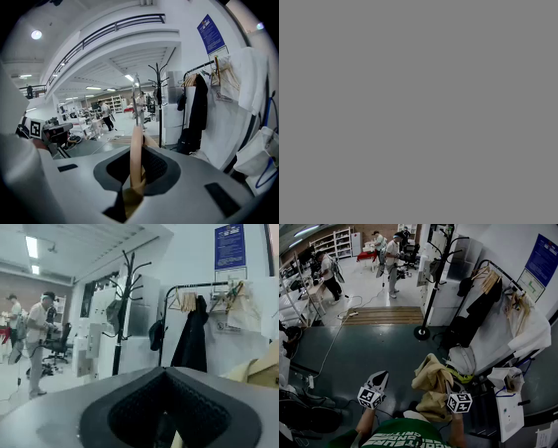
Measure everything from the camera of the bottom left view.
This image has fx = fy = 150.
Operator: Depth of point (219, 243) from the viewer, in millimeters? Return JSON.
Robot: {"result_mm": 1081}
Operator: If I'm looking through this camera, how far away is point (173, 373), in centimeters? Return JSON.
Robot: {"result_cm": 10.3}
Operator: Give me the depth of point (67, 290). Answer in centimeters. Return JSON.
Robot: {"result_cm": 497.5}
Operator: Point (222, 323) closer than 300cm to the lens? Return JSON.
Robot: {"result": true}
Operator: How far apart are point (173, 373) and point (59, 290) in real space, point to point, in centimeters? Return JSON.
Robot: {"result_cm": 570.8}
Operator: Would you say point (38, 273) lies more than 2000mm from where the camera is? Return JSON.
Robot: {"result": true}
